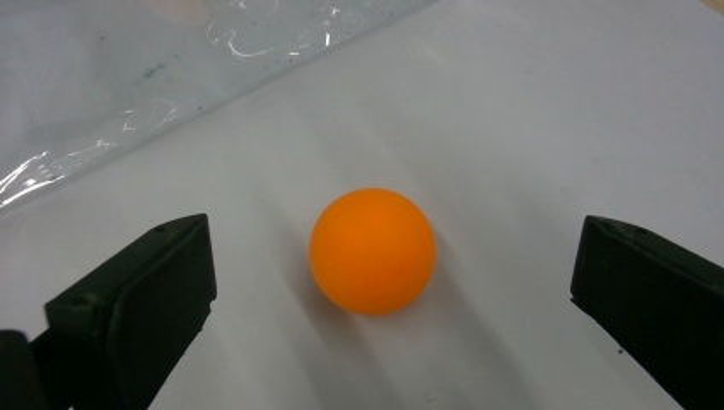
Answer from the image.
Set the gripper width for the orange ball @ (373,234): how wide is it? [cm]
3.7 centimetres or so.
